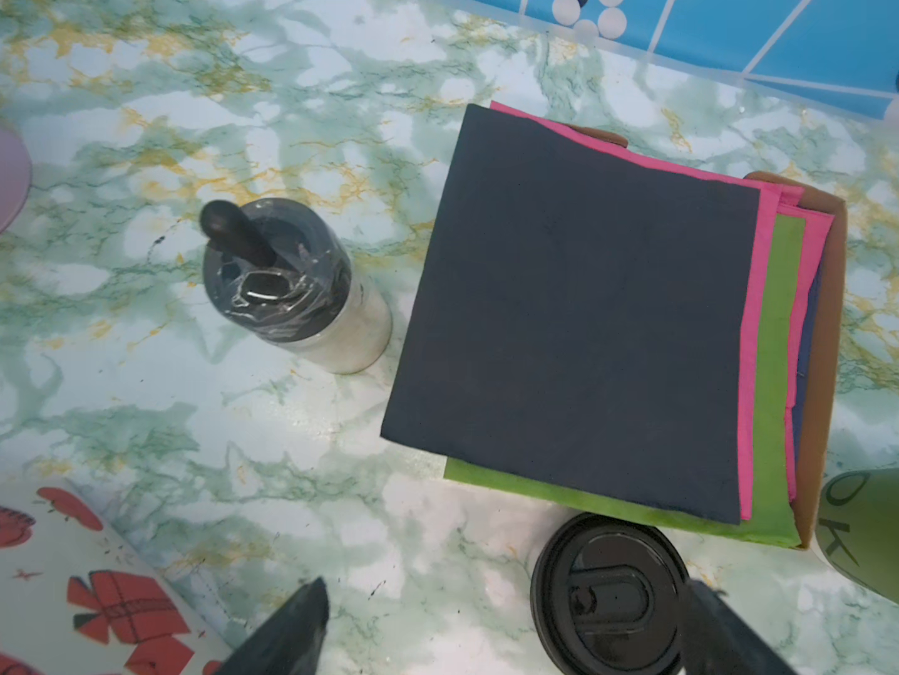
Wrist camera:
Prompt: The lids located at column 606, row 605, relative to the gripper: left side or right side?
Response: right

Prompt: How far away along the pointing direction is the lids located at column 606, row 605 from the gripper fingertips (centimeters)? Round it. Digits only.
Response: 8

